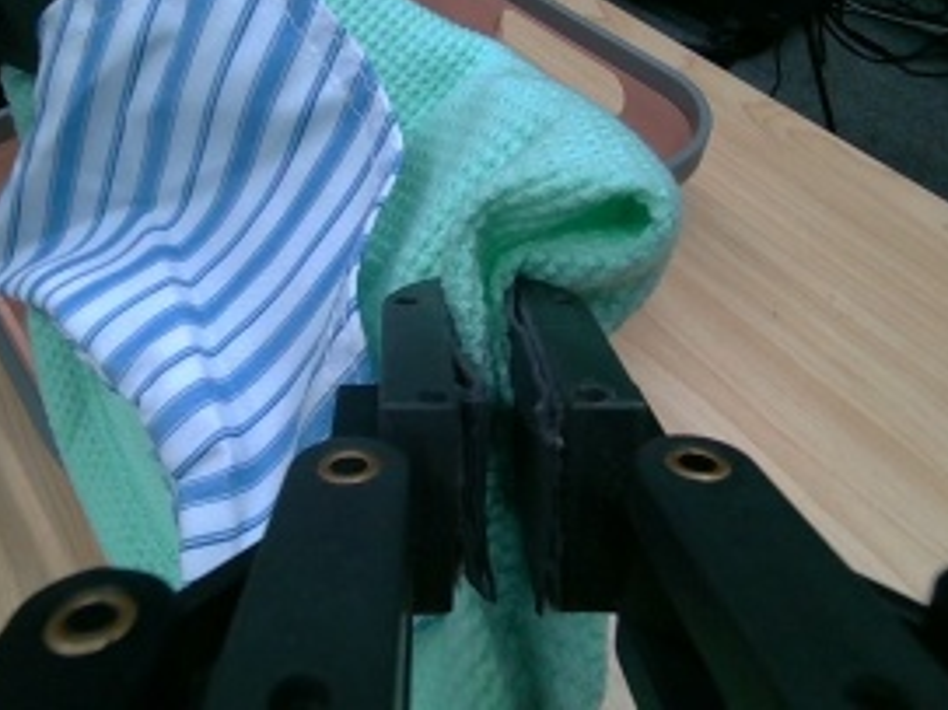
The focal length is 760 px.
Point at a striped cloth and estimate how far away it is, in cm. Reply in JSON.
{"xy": [176, 225], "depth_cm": 13.4}
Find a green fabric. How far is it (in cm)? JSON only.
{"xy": [536, 194], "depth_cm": 9.6}
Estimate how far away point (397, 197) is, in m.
0.117
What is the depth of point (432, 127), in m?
0.123
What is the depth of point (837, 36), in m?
1.601
